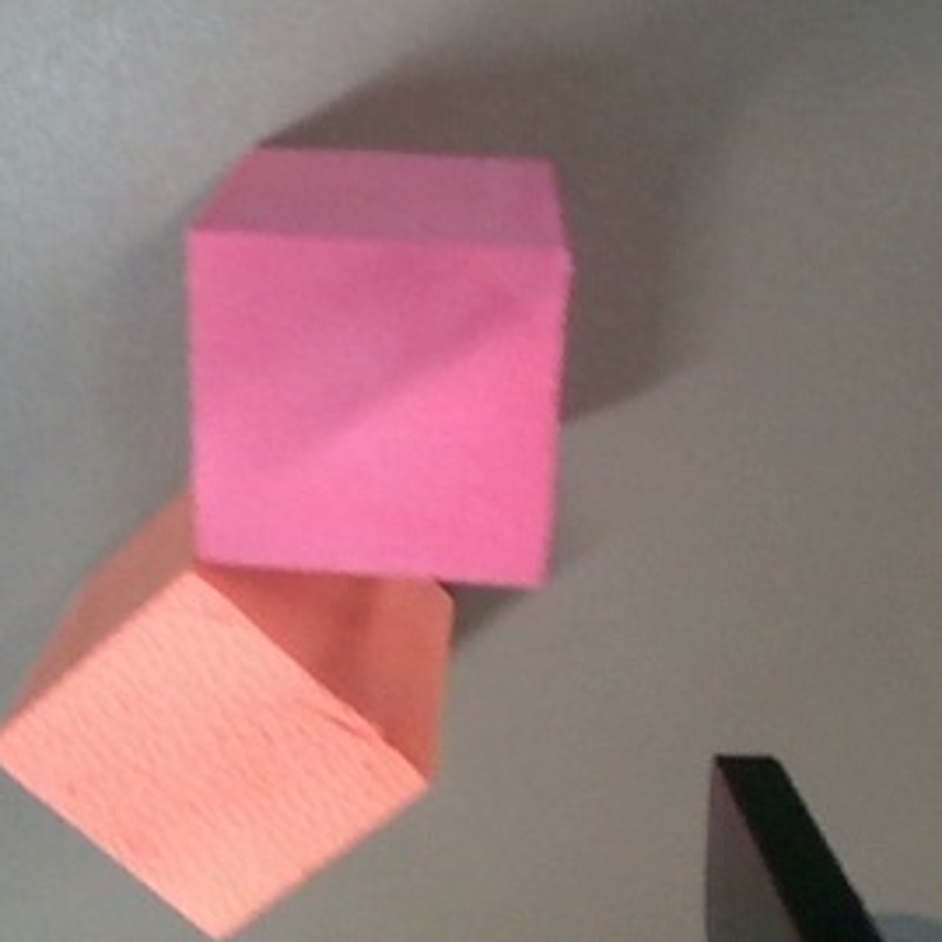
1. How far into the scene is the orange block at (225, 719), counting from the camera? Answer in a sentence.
Seen from the camera, the orange block at (225, 719) lies at a depth of 24.3cm.
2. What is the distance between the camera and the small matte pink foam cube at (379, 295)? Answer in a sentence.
The distance between the lens and the small matte pink foam cube at (379, 295) is 21.4cm.
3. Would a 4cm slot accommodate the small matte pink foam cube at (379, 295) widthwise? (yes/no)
no
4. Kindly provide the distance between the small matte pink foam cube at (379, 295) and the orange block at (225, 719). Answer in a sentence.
The direct distance between the small matte pink foam cube at (379, 295) and the orange block at (225, 719) works out to 8.6cm.
